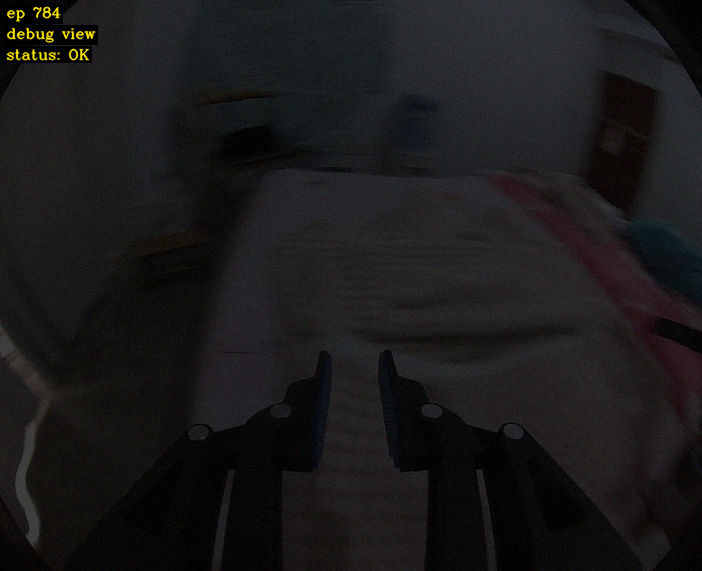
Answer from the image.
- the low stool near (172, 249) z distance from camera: 31 inches.
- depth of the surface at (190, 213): 46 inches.
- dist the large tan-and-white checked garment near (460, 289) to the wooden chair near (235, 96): 52 inches.
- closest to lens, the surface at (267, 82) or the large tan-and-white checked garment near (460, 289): The large tan-and-white checked garment near (460, 289).
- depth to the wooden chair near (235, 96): 36 inches.
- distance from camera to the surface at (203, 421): 6 inches.
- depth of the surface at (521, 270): 11 inches.
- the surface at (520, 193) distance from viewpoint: 22 inches.
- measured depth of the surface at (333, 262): 10 inches.
